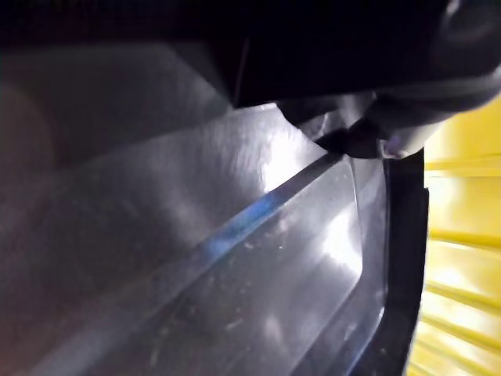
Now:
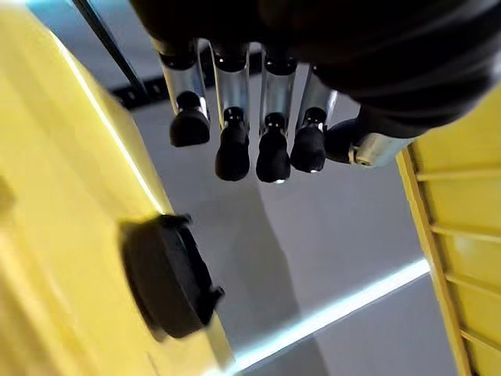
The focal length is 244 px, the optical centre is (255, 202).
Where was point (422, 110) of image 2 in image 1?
on the gripper
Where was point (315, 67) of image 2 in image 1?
on the gripper
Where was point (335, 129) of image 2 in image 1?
on the gripper
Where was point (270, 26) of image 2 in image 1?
on the gripper
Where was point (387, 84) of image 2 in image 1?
on the gripper
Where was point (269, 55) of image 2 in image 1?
on the gripper
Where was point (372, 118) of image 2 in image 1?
on the gripper
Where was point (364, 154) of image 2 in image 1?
on the gripper
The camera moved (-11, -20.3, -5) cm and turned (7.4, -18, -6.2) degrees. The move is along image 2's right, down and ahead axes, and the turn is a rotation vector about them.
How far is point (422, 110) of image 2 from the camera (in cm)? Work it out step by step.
In image 1: it moves with the camera, so can't triangulate
Depth ≈ 6.3 cm
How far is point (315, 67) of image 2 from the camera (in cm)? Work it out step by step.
In image 1: it moves with the camera, so can't triangulate
Depth ≈ 6.6 cm
